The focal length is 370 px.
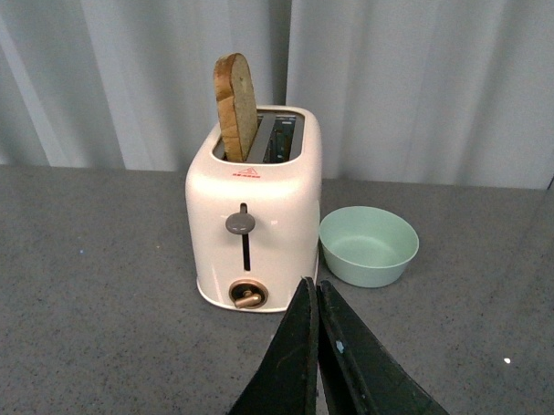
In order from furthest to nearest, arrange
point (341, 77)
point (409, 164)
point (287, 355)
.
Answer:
point (409, 164)
point (341, 77)
point (287, 355)

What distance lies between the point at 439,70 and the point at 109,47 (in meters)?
0.50

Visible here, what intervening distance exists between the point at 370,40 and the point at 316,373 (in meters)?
0.55

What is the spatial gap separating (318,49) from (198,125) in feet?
0.79

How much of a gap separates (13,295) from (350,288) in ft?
1.29

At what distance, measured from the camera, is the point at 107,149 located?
2.231 feet

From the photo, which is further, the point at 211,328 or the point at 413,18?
the point at 413,18

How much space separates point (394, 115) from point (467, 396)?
421 millimetres

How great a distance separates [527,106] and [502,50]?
102mm

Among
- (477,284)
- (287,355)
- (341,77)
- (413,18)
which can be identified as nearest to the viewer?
(287,355)

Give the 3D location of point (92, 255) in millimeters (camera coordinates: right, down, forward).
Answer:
(-242, 64, 477)

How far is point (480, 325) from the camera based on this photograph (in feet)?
1.25

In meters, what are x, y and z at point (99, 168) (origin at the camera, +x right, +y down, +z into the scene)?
(-0.341, -0.075, 0.704)

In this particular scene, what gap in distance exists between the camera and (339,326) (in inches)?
3.02

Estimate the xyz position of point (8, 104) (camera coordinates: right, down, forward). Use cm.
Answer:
(-46.9, -18.0, 63.8)

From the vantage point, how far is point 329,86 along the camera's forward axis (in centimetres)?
56.4

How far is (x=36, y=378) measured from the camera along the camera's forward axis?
32.7 centimetres

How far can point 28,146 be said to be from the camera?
689mm

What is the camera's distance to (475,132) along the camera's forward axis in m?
0.60

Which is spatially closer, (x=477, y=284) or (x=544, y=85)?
(x=477, y=284)

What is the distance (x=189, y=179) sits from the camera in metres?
0.32

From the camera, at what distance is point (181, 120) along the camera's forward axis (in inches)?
25.14
